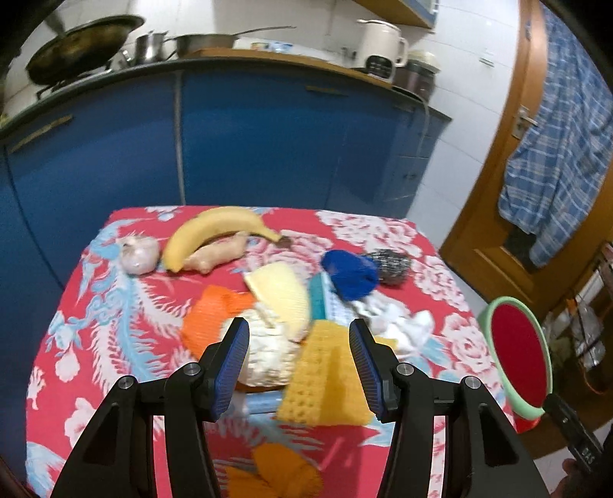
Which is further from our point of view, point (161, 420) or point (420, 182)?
point (420, 182)

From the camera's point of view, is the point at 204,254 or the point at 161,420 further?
the point at 204,254

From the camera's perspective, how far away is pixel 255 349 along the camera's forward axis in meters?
0.14

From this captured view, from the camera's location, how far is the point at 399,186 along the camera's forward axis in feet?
3.44

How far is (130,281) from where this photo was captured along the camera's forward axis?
22.6 centimetres

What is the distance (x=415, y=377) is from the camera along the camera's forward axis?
70 mm

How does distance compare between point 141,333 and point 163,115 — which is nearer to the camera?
point 141,333

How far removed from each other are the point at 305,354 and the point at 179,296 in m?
0.16

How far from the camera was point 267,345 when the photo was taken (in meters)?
0.14

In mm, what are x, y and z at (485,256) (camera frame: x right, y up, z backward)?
(1000, 33, -1004)

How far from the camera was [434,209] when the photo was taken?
1.20 m

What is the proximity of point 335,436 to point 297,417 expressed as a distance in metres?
0.05

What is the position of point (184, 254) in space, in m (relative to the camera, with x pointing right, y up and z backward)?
(-0.130, 0.009, -0.243)

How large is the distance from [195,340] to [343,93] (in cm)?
65.2

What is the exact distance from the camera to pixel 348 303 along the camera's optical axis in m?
0.22

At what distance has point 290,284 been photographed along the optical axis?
0.780 feet

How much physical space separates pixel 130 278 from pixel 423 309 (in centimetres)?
36.2

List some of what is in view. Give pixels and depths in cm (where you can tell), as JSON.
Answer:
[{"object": "orange net", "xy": [211, 318]}, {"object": "yellow foam net", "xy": [326, 379]}, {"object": "steel scrubber", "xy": [395, 264], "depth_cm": 26.4}, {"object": "red floral cloth", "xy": [96, 307]}, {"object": "blue scrap", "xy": [349, 274], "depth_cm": 21.0}, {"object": "banana", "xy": [215, 230], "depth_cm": 28.4}]
